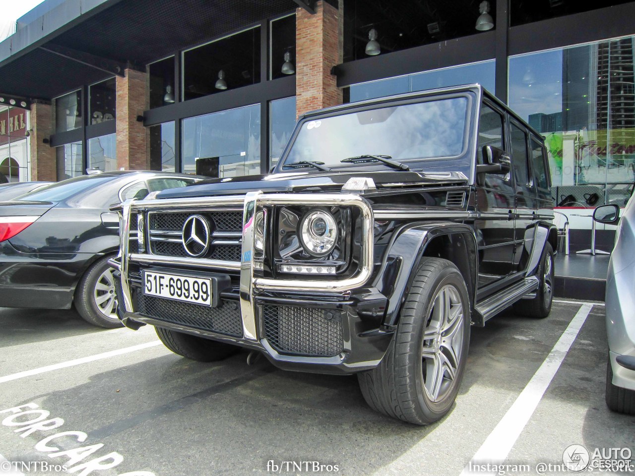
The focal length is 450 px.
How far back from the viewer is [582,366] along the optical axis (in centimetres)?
322

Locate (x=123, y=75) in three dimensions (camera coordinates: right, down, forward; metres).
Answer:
(-6.74, -5.65, 15.78)

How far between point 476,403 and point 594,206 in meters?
8.94

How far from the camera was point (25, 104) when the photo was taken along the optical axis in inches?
826

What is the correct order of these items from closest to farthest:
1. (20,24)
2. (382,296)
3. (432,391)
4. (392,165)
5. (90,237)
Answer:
1. (382,296)
2. (432,391)
3. (392,165)
4. (90,237)
5. (20,24)

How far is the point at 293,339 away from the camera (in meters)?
1.95

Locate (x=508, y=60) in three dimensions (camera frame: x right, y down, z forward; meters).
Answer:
(3.98, -3.70, 9.44)

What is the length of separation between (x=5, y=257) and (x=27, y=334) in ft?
2.72

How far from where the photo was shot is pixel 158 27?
43.5 ft

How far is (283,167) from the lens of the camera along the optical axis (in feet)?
11.3

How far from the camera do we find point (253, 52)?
13.2 meters

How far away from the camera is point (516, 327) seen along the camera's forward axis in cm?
434

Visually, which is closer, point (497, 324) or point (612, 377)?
point (612, 377)

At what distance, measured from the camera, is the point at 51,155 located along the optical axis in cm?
2112

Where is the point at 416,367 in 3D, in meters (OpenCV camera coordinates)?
(0.45, 0.59, 2.06)

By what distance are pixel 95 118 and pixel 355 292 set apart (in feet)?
64.8

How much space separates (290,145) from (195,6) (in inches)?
402

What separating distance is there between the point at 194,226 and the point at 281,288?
26.0 inches

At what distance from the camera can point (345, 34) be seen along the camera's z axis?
37.4ft

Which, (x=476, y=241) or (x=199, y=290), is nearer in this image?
(x=199, y=290)

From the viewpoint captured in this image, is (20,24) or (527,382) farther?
(20,24)

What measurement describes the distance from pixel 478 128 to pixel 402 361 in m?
1.80

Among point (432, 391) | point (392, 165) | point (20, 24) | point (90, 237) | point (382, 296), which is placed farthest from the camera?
point (20, 24)
